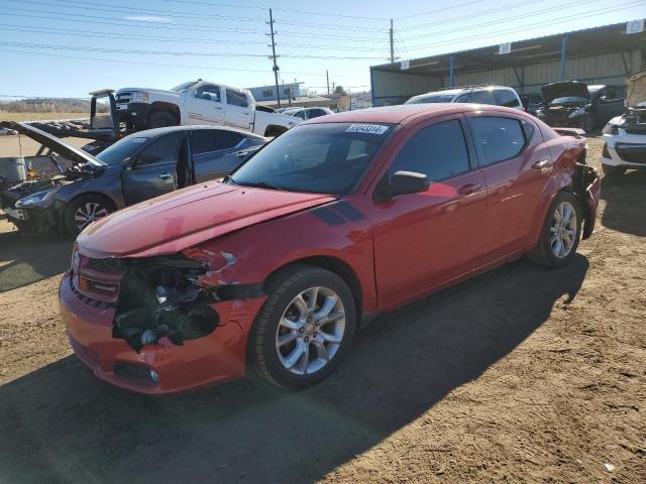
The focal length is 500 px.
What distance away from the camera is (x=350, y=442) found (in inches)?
99.7

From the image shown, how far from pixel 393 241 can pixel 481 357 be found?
0.96 metres

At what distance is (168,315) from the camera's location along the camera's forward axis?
255 cm

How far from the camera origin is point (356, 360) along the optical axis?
332 centimetres

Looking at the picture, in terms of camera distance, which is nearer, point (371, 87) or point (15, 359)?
point (15, 359)

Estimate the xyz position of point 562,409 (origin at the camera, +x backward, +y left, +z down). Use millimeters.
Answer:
(-2686, -1296, 908)

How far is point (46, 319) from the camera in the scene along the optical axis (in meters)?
4.31

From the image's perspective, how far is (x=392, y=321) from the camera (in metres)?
3.89

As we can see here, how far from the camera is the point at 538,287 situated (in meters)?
4.33

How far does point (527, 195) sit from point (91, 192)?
18.4ft

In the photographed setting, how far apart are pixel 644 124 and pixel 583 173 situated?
160 inches

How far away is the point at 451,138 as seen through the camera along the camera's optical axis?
385 cm

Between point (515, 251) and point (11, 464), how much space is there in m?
3.83

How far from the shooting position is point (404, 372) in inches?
124

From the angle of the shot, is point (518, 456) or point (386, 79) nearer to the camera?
point (518, 456)

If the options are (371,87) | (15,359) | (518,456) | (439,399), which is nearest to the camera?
(518,456)

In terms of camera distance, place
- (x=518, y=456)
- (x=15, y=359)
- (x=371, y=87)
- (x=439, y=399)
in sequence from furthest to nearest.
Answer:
(x=371, y=87)
(x=15, y=359)
(x=439, y=399)
(x=518, y=456)

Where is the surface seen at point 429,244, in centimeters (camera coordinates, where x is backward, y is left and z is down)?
(-349, -75, 2)

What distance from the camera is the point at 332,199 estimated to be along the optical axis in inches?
125

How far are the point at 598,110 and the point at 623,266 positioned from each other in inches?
582

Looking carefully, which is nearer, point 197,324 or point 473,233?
point 197,324

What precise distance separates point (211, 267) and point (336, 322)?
90 centimetres

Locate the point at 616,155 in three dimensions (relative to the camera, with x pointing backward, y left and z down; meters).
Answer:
(-8.12, -4.80, -1.41)
